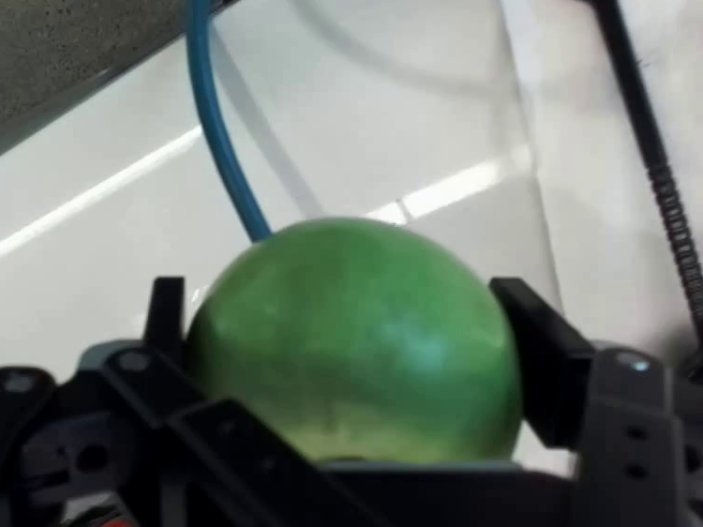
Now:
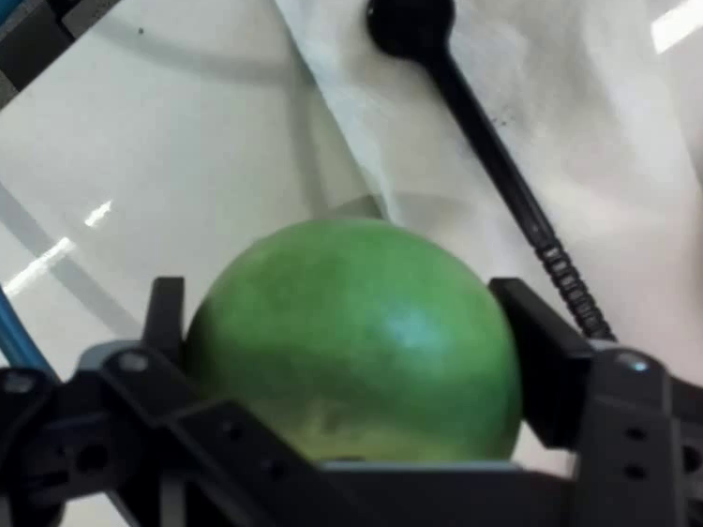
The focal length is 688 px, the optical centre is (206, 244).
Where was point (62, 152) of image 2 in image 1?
[283, 37]
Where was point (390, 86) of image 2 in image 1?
[562, 21]
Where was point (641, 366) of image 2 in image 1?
on the gripper
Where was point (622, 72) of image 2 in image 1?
out of view
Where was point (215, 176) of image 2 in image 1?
[400, 74]
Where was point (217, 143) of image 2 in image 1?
[409, 48]
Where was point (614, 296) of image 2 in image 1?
out of view
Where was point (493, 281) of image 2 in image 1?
on the gripper
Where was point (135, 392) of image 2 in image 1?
on the gripper
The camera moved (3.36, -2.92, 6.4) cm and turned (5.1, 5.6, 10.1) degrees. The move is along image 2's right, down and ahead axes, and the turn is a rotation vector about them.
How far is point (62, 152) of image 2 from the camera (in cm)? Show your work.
Same point in image 1: (283, 37)
Lens distortion: small
Corrected for the turn = (283, 37) rotated by (-5.1, -5.6, -10.1) degrees = (184, 98)
Shift in x = 184 − 62 = 122 px
Pixels from centre = 184 − 206 = -22 px
Depth = (focal length × move right − pixels from centre × move ahead) / shift = (688 × 3.36 − (-22) × 6.4) / 122 = (2311.68 − (-140.8)) / 122 = 2452.48 / 122 = 20.1 cm
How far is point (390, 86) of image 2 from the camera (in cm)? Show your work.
Same point in image 1: (562, 21)
Lens distortion: small
Corrected for the turn = (562, 21) rotated by (-5.1, -5.6, -10.1) degrees = (437, 45)
Shift in x = 437 − 390 = 47 px
Pixels from centre = 437 − 206 = 231 px
Depth = (focal length × move right − pixels from centre × move ahead) / shift = (688 × 3.36 − 231 × 6.4) / 47 = (2311.68 − 1478.4) / 47 = 833.28 / 47 = 17.7 cm
